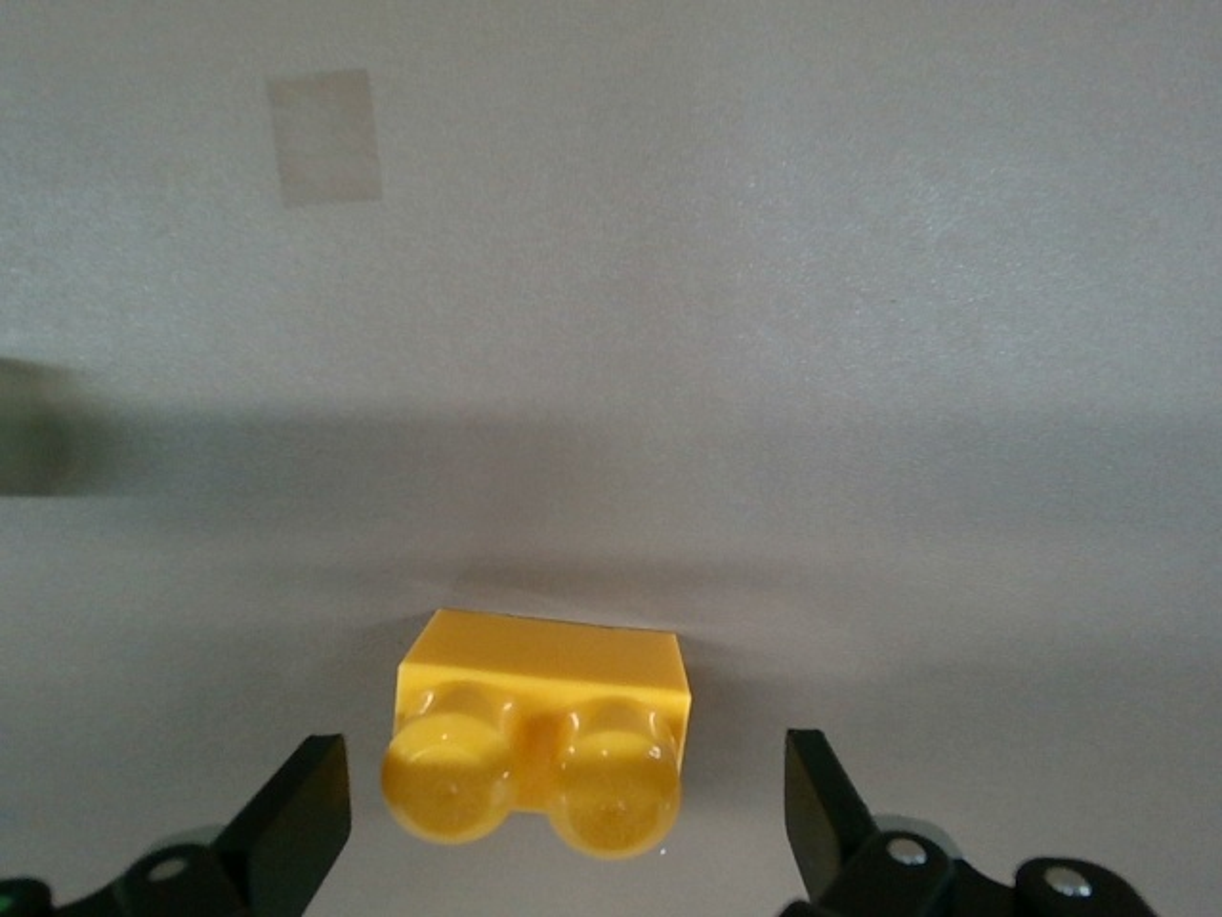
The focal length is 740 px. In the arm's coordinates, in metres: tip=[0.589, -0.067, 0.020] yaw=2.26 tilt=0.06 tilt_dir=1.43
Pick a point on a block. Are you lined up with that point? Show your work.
Block: at (545, 736)
Where the gripper would land: (570, 746)
Gap right in the image ≈ -0.006 m
Gap up in the image ≈ 0.006 m
Image right, in the arm's axes = (cos(yaw), sin(yaw)) = (cos(2.26), sin(2.26)) = (-0.636, 0.772)
Image up, in the arm's axes = (-sin(yaw), cos(yaw)) = (-0.772, -0.636)
Move = gap right * image right + gap up * image up = -0.006 * (-0.636, 0.772) + 0.006 * (-0.772, -0.636) = (-0.001, -0.008) m
Target = tip + move = (0.589, -0.067) + (-0.001, -0.008) = (0.588, -0.075) m
Length of the move = sqrt((-0.001)^2 + (-0.008)^2) = 0.008 m
Lined up (within 0.02 m)? 0.008 < 0.02, so yes
